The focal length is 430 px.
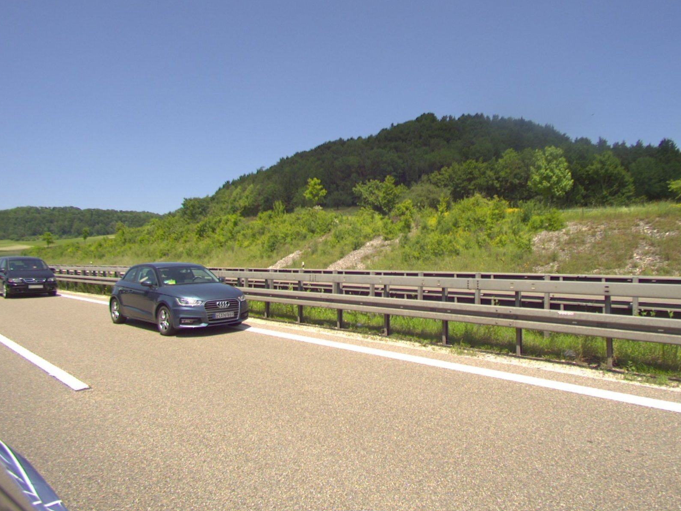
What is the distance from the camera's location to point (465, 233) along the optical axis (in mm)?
37581

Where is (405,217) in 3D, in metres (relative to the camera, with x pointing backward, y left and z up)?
(-46.51, -7.15, 4.04)

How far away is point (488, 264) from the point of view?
31.0 m

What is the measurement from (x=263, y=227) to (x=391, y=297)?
53157 mm

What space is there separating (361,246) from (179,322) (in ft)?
120

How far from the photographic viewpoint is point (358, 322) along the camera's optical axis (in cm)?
975

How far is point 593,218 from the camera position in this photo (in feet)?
108

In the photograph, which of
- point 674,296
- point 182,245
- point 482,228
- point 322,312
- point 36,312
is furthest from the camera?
point 182,245

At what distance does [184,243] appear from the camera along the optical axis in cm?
7539

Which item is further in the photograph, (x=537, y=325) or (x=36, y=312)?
(x=36, y=312)

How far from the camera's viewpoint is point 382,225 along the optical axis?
48984 mm

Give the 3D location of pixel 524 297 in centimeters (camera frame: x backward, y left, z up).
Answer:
(-663, -290, -64)

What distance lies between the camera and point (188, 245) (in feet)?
243

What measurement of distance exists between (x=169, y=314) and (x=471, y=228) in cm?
3399

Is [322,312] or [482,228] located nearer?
[322,312]

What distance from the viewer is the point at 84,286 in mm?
21168

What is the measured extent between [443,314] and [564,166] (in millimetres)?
34938

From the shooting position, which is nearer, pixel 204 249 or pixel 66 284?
pixel 66 284

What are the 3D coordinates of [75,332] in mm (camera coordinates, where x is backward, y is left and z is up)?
(-9252, 5585, -1579)

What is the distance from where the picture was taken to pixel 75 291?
22242 mm

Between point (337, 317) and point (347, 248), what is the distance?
114 ft

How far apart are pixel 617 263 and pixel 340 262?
946 inches

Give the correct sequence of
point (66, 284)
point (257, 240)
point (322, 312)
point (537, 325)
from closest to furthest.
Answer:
1. point (537, 325)
2. point (322, 312)
3. point (66, 284)
4. point (257, 240)
